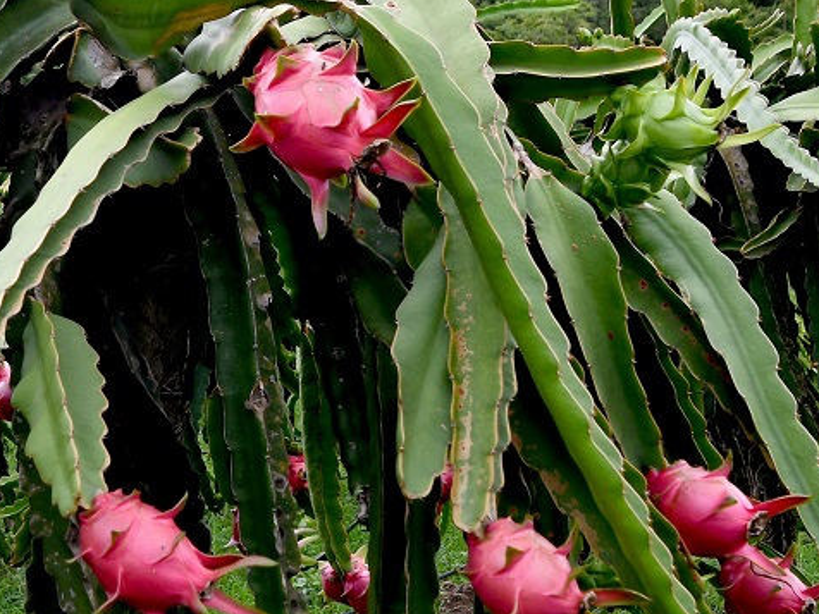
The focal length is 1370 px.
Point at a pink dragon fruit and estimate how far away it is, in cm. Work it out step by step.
Location: (327, 119)
Edges: (252, 73), (425, 183)
Size in pixels = sqrt((425 - 252)**2 + (183 - 73)**2) = 205 px
Actual size ~ 13.9 cm
Depth = focal length * actual size / size in pixels = 1370 * 13.9 / 205 = 92.9 cm
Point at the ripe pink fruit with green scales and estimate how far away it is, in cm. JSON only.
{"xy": [155, 561], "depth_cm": 87.5}
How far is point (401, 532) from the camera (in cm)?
111.7
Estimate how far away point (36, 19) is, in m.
1.18
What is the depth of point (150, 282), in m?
1.30
